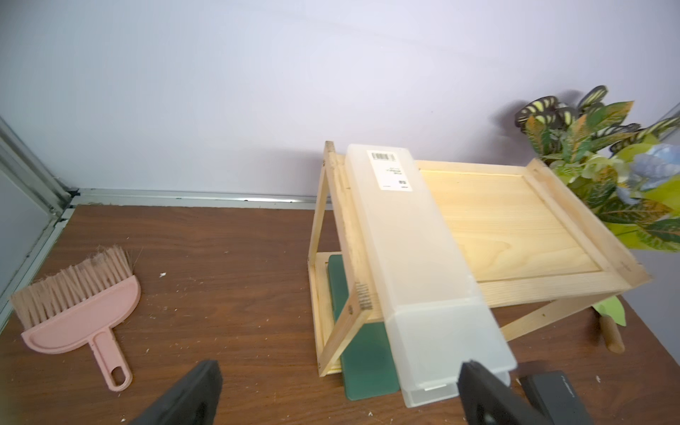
Where along the depth axis is pixel (361, 155), counting from the camera? Roughly is fine. Answer: Roughly 24 centimetres.
Where along the depth axis is pixel (553, 152), counting from the camera? Roughly is fine. Answer: Roughly 42 centimetres.
Where along the depth axis is pixel (615, 312), counting from the camera? Roughly is fine. Answer: Roughly 51 centimetres.
Where along the depth axis is pixel (192, 239), counting from the camera? Roughly is fine. Answer: Roughly 42 centimetres.
